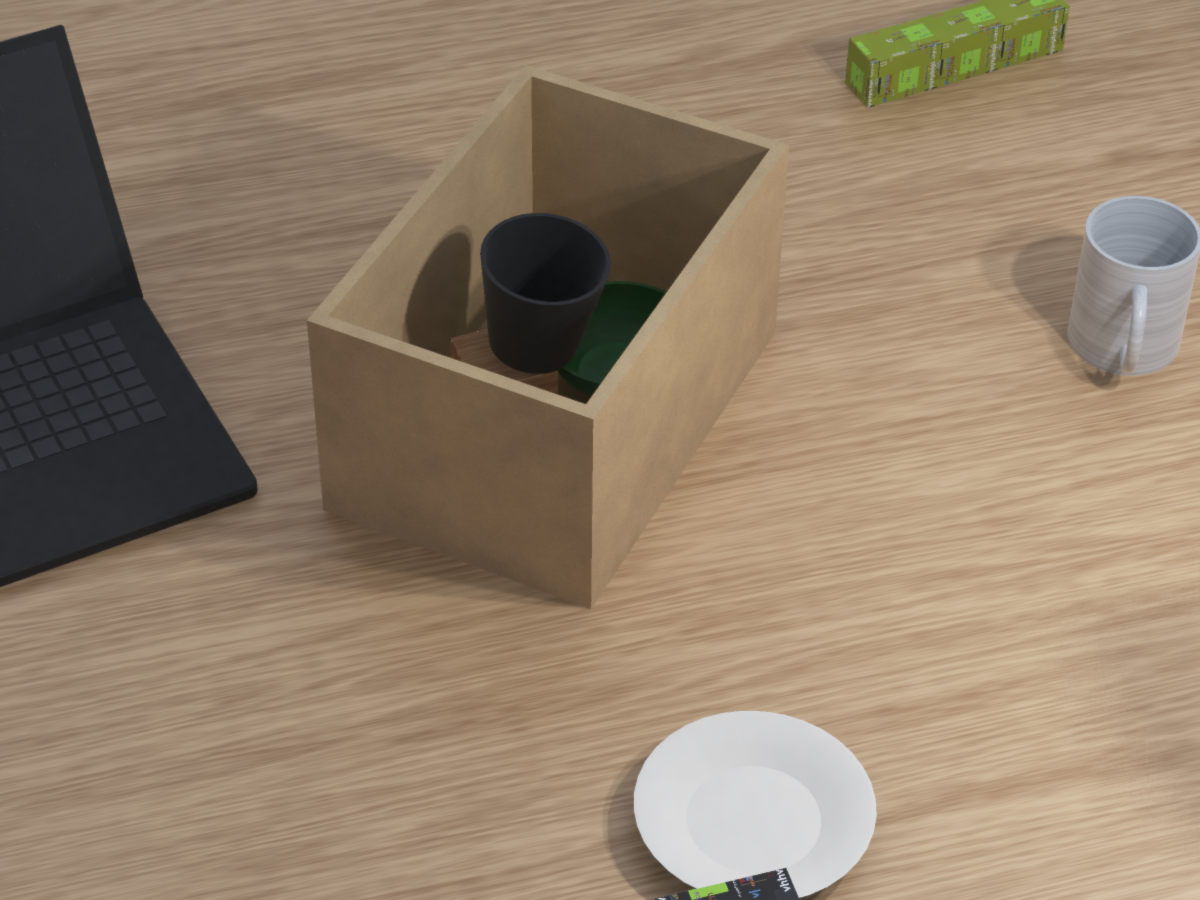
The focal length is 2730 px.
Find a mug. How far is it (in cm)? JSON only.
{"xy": [1133, 299], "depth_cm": 186.7}
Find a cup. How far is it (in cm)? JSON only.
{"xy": [545, 274], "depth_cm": 185.7}
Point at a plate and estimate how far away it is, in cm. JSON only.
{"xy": [754, 801], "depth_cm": 165.3}
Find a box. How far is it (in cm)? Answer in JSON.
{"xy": [952, 47], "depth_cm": 215.1}
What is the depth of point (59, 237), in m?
1.935
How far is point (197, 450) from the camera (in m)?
1.854
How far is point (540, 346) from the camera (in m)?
1.812
